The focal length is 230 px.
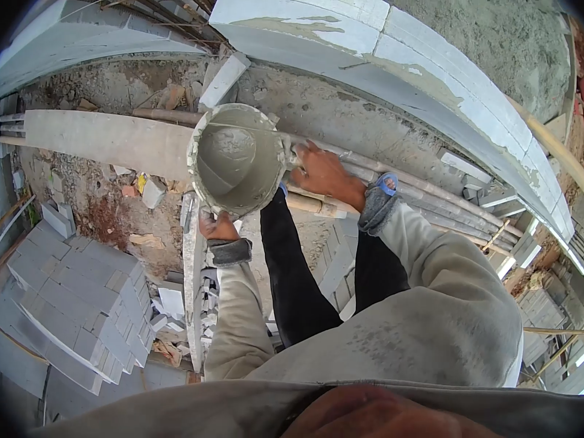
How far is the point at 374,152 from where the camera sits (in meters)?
1.250

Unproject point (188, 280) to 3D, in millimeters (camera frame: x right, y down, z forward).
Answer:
(-740, 435, 1441)

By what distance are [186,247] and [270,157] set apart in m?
0.995

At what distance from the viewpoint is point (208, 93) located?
2.557 feet

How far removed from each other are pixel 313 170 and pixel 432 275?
0.881ft

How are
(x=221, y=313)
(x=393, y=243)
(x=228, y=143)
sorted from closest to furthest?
(x=393, y=243), (x=221, y=313), (x=228, y=143)

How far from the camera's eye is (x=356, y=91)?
82.6cm

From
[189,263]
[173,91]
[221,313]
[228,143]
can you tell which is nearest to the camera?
[221,313]

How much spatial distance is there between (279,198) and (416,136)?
3.077 ft

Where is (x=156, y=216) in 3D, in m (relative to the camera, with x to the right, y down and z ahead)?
(-0.992, -0.026, 1.426)

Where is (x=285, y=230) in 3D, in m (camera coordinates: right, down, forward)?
(-0.019, 0.035, 0.674)

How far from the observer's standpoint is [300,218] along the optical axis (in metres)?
1.500

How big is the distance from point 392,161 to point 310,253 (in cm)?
88.4

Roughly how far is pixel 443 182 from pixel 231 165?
1.486m

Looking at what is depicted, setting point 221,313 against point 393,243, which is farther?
point 221,313

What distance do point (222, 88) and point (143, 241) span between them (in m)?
1.388

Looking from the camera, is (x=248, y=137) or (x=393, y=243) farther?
(x=248, y=137)

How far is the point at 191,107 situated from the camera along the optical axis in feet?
3.473

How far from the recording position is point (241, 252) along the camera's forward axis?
43.1 centimetres

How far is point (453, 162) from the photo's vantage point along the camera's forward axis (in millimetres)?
1156

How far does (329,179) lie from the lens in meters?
0.394

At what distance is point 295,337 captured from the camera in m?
0.473

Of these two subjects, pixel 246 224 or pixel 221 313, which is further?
pixel 246 224
